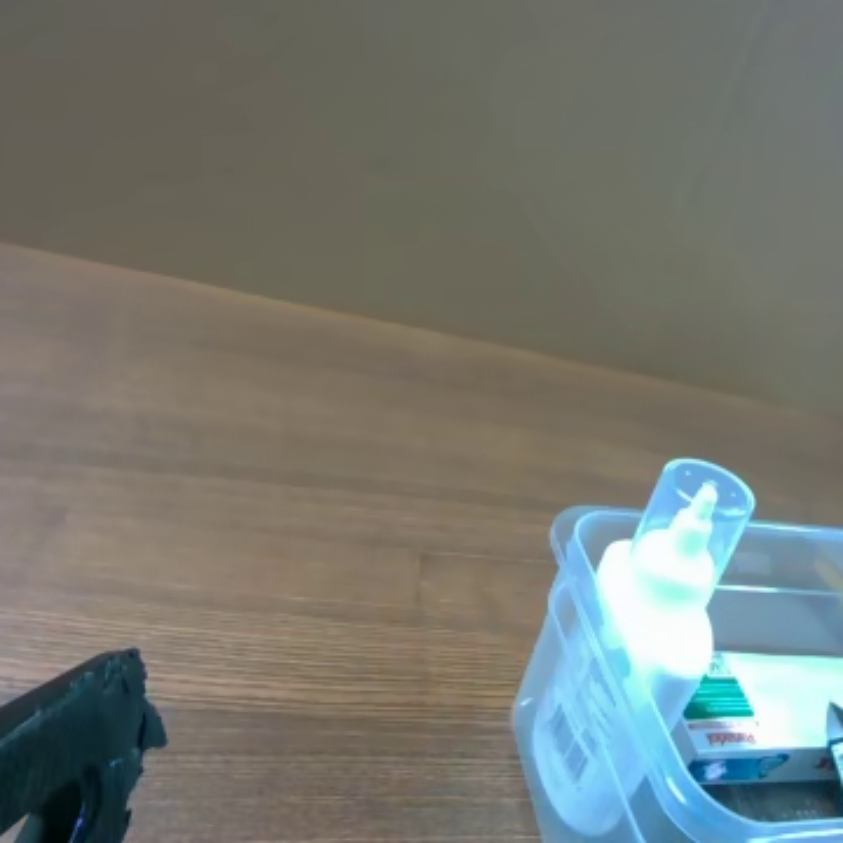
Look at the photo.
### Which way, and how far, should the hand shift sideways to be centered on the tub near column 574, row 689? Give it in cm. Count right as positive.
2.0

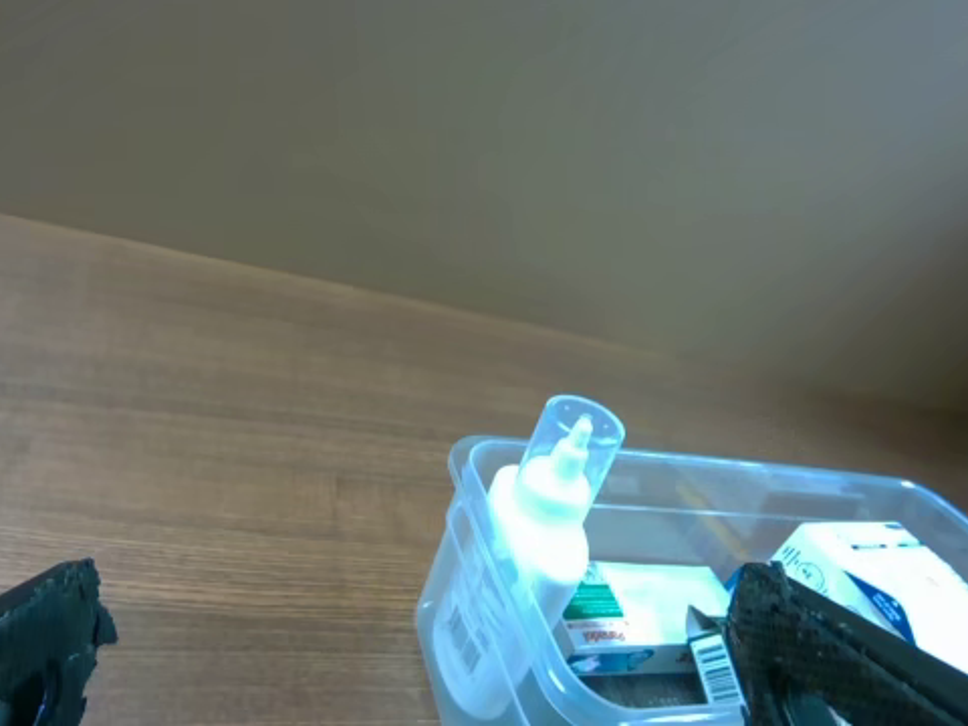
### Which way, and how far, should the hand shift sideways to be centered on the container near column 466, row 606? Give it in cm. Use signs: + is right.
2.0

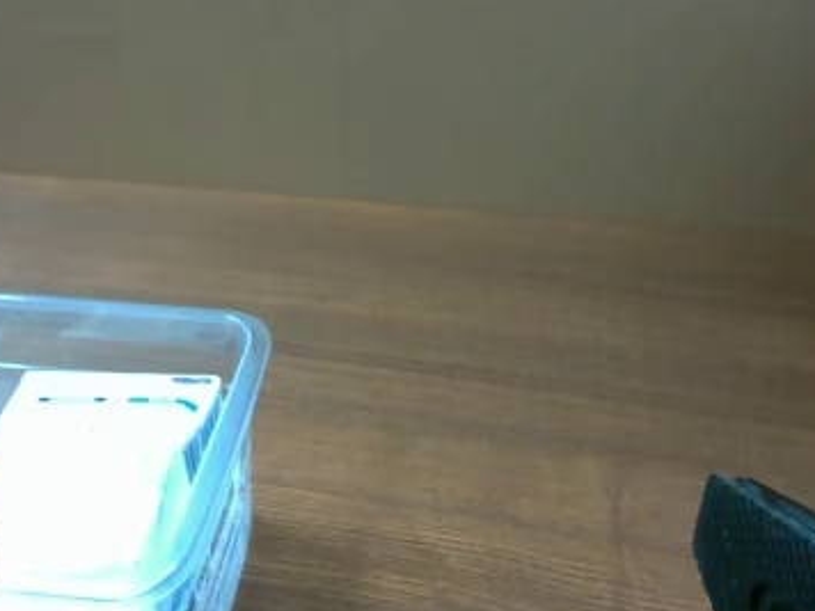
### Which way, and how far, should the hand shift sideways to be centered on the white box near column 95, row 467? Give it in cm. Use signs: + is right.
-8.9

